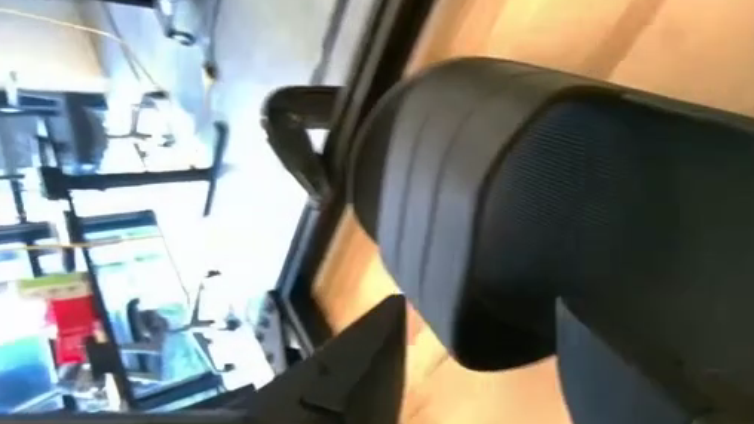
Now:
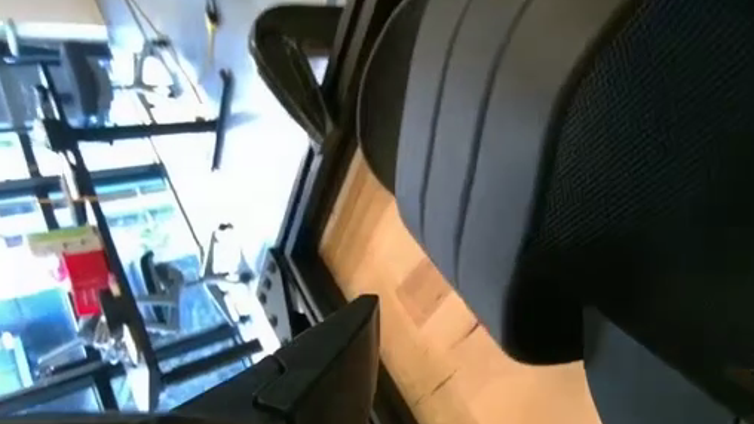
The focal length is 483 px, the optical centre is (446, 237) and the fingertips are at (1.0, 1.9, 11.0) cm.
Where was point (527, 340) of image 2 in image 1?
[476, 353]
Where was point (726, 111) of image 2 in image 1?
[599, 193]
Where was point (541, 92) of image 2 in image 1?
[471, 178]
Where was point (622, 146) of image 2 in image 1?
[533, 214]
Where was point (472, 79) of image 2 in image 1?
[429, 167]
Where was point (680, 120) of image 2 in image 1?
[570, 198]
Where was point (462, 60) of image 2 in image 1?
[423, 152]
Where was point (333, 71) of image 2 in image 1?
[330, 141]
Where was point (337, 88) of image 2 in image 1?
[333, 155]
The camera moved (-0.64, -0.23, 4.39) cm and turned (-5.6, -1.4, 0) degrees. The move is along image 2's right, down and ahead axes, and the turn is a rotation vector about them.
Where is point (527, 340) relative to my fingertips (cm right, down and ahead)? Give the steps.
Match in image 1: (476, 353)
Lens distortion: small
With the camera's turn undone = (476, 353) rotated by (5.6, 1.4, 0) degrees = (487, 304)
Parallax in x = 487 - 527 = -40 px
Pixels from centre = 487 - 446 = 41 px
Depth = (focal length × move right - pixels from centre × move ahead) / parallax = (483 × (-0.64) - 41 × 4.39) / (-40) = (-309.12 - 179.99) / (-40) = -489.11 / (-40) = 12.2 cm
Right of the camera = (x - centre x) × depth / focal length = (527 - 446) × 12.2 / 483 = 2.0 cm
Down from the camera = (y - centre y) × depth / focal length = (340 - 237) × 12.2 / 483 = 2.6 cm
From the fingertips = (right, down, depth) - fingertips = (2.0, 2.6, 12.2) - (1.0, 1.9, 11.0) = (1.0, 0.7, 1.2) cm
Would the fingertips close on that exact spot? maybe
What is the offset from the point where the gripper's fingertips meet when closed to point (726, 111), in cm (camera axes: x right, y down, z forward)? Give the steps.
Match in image 1: (599, 193)
Lens distortion: small
With the camera's turn undone = (599, 193) rotated by (5.6, 1.4, 0) degrees = (614, 144)
Parallax in x = 614 - 726 = -112 px
Pixels from centre = 614 - 446 = 168 px
Depth = (focal length × move right - pixels from centre × move ahead) / parallax = (483 × (-0.64) - 168 × 4.39) / (-112) = (-309.12 - 737.52) / (-112) = -1046.64 / (-112) = 9.3 cm
Right of the camera = (x - centre x) × depth / focal length = (726 - 446) × 9.3 / 483 = 5.4 cm
Down from the camera = (y - centre y) × depth / focal length = (111 - 237) × 9.3 / 483 = -2.4 cm
From the fingertips = (right, down, depth) - fingertips = (5.4, -2.4, 9.3) - (1.0, 1.9, 11.0) = (4.4, -4.3, -1.7) cm
Would the fingertips close on that exact spot? no
